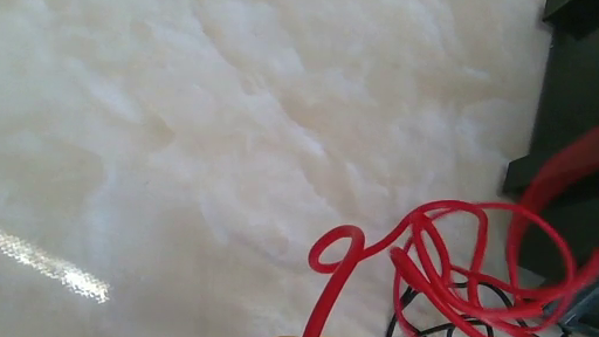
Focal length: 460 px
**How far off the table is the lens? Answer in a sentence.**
It's 15.5 cm up.

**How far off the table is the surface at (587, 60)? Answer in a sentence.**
Its height is 2.6 cm.

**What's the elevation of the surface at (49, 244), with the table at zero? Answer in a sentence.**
Its height is 0.0 cm.

